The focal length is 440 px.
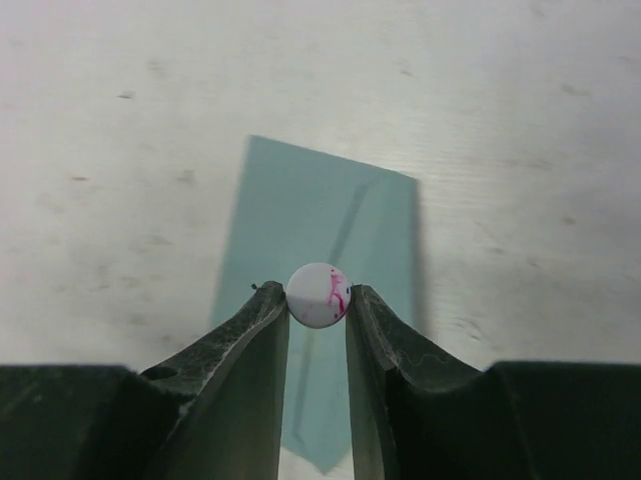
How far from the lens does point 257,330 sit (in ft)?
0.321

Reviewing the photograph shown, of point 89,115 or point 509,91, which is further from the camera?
point 89,115

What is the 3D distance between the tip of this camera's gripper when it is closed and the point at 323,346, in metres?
0.172

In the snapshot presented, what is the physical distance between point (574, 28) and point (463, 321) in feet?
0.594

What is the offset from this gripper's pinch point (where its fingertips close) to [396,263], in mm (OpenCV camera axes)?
(51, -2, 138)

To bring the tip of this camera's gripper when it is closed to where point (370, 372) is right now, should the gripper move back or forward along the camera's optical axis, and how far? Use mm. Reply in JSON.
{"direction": "back", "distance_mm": 65}

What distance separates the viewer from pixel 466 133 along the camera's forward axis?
0.870 feet

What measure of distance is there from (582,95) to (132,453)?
278 millimetres

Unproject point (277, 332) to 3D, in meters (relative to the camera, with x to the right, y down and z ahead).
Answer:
(-0.011, 0.024, 0.114)

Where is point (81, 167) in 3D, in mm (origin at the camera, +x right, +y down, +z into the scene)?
(-219, -67, 399)

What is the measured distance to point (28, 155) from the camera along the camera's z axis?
428mm

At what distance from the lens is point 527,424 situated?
0.031 meters

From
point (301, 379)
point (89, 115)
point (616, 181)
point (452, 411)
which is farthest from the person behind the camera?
point (89, 115)

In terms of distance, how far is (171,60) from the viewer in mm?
350

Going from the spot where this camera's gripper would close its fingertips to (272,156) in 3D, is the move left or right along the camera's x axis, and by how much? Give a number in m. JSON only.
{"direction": "left", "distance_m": 0.033}

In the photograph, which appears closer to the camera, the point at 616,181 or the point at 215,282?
the point at 616,181

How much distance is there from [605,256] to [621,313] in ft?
0.108

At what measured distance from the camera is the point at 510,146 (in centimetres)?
25.6

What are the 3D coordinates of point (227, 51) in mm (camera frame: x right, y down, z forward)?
(-70, -143, 329)

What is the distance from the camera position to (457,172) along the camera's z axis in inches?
10.59

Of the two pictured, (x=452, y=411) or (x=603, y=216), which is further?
(x=603, y=216)

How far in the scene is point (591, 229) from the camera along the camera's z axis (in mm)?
242

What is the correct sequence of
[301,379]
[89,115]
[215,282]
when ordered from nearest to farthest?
[301,379] → [215,282] → [89,115]

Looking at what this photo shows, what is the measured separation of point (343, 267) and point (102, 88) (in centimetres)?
27.0

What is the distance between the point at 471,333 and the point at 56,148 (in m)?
0.400

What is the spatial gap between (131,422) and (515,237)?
259 mm

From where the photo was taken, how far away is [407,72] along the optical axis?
0.277 meters
